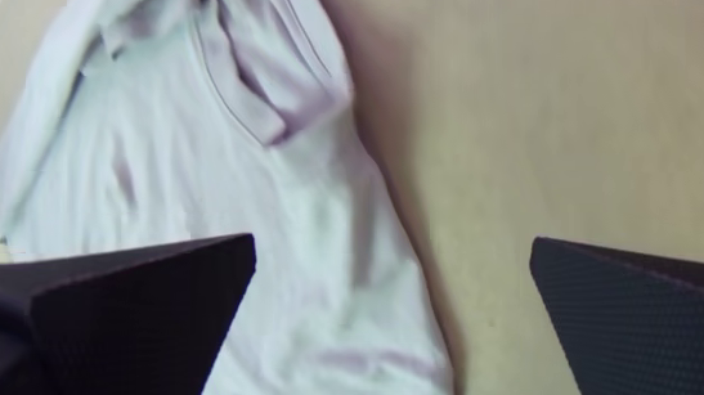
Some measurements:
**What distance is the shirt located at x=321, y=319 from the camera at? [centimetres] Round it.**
The range from the camera to the shirt located at x=321, y=319 is 25 cm.

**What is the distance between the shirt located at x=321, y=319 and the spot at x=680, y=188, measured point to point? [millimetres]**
distance from the shirt located at x=321, y=319 to the spot at x=680, y=188 is roughly 196 mm

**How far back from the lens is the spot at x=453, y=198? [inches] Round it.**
The range from the camera to the spot at x=453, y=198 is 8 in.

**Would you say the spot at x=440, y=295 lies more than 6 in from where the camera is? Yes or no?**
yes

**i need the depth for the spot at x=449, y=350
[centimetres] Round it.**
In camera coordinates, the spot at x=449, y=350 has a depth of 22 cm.

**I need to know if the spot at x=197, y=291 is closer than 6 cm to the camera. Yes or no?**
no

